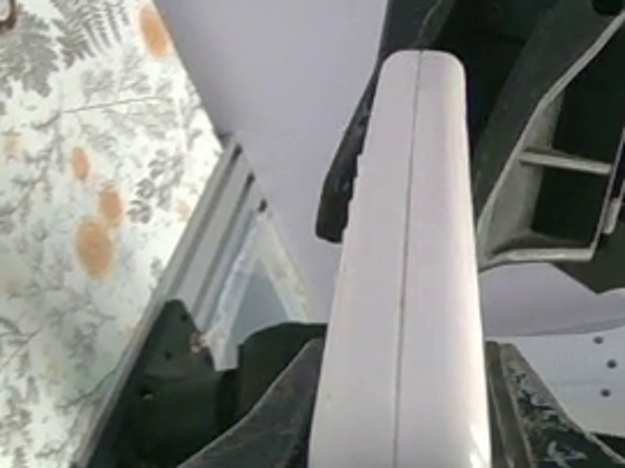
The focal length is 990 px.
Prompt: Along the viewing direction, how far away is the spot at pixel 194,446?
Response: 99 millimetres.

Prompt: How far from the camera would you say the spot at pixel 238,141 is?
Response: 900 millimetres.

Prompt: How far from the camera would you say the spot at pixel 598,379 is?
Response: 578 millimetres.

